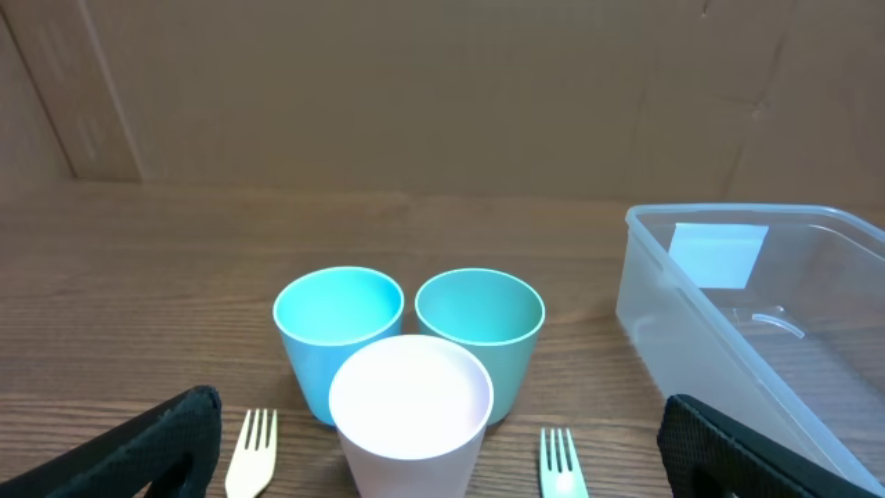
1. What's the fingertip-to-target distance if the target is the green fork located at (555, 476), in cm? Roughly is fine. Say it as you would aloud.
Twenty centimetres.
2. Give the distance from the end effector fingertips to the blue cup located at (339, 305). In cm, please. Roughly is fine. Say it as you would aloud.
Twenty-two centimetres.
